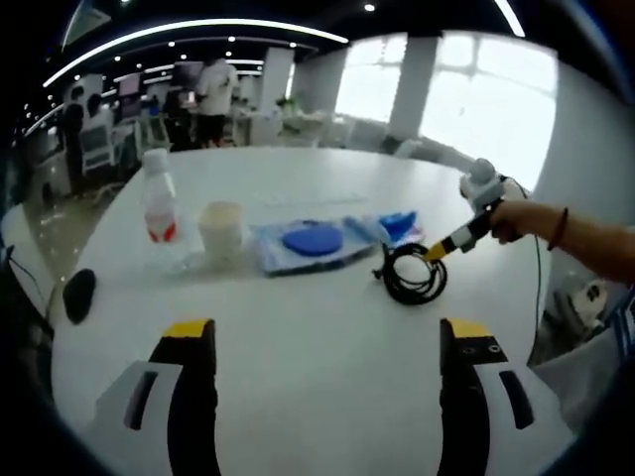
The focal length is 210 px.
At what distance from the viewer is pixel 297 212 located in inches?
17.87

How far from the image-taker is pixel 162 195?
19.0 centimetres

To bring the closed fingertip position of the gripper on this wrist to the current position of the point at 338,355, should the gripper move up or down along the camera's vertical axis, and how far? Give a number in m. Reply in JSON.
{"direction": "down", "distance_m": 0.088}

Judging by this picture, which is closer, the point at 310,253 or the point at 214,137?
the point at 310,253

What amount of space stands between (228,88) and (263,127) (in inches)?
34.44

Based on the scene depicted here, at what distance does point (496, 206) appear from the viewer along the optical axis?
0.243 m

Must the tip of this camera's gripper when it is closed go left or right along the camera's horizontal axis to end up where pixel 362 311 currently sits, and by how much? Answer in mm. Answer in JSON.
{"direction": "right", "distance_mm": 51}

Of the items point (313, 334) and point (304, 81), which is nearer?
point (313, 334)

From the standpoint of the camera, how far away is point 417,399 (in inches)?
6.47

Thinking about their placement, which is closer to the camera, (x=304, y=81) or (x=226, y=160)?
(x=226, y=160)

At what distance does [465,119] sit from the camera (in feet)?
5.989

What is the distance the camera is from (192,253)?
0.291m

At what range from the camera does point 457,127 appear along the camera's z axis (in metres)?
1.956

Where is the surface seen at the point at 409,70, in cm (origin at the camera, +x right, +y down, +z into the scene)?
(121.2, -235.6, 222.2)

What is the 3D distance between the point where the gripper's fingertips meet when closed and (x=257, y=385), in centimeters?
12.7

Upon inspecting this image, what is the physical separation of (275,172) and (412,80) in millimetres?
2902

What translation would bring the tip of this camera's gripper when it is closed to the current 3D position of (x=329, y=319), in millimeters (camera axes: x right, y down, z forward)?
(7, 59, 124)

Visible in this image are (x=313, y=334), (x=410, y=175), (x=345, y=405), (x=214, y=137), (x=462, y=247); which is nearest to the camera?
(x=345, y=405)

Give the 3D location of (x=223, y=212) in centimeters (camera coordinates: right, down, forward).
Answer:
(-14.3, -2.8, 27.0)

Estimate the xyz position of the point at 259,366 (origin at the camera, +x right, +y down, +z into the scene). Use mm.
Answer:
(-70, 140, 180)

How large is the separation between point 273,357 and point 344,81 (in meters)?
4.700

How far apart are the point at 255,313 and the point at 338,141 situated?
8.745 ft

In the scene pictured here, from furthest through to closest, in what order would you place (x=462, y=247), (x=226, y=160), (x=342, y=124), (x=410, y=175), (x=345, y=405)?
1. (x=342, y=124)
2. (x=410, y=175)
3. (x=226, y=160)
4. (x=462, y=247)
5. (x=345, y=405)

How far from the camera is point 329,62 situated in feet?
12.296

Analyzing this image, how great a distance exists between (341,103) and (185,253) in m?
4.444

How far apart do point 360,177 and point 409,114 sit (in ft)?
8.227

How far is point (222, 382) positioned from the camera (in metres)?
0.153
